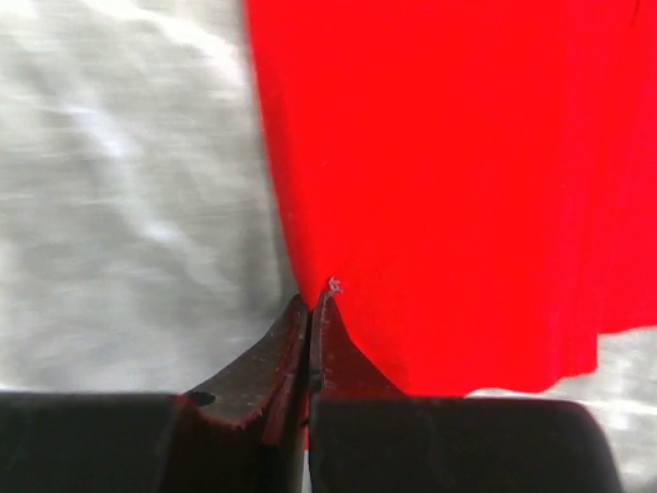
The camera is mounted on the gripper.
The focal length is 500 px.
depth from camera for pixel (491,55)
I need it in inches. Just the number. 5.3
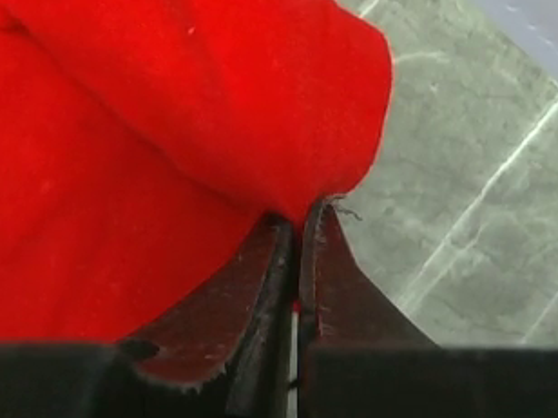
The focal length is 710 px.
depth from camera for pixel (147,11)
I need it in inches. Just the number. 5.5
